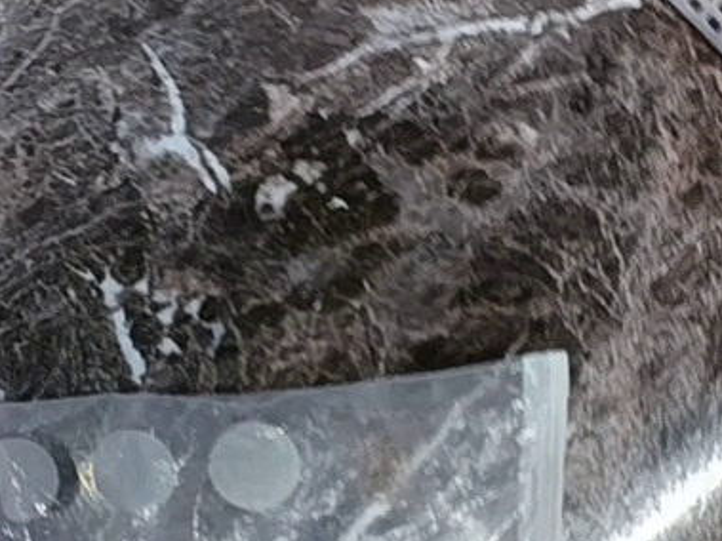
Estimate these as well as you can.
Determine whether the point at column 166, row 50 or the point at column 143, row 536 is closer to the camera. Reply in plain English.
Between the point at column 166, row 50 and the point at column 143, row 536, the one closer to the camera is the point at column 143, row 536.
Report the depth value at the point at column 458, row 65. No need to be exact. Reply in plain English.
The point at column 458, row 65 appears at a camera distance of 24 cm.
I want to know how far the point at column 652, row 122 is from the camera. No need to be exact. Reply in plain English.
The distance between the camera and the point at column 652, row 122 comes out to 23 cm.
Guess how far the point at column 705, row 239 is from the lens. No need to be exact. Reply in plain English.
From where the picture was taken, the point at column 705, row 239 is about 23 cm away.
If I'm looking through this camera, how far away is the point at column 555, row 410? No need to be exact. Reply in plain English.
From where the picture was taken, the point at column 555, row 410 is about 21 cm away.
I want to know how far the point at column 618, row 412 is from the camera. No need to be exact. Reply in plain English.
From the lens, the point at column 618, row 412 is about 21 cm away.
